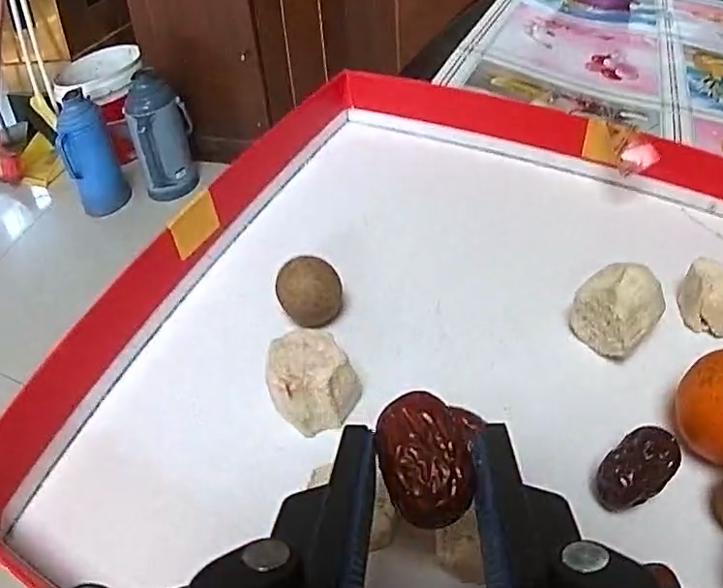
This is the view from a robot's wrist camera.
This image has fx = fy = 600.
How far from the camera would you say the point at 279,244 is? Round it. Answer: Roughly 9 inches
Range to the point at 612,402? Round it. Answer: Roughly 7 inches
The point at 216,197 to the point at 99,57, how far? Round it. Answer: Roughly 70 inches
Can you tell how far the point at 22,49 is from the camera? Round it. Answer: Roughly 66 inches
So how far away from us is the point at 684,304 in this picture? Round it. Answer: Roughly 8 inches
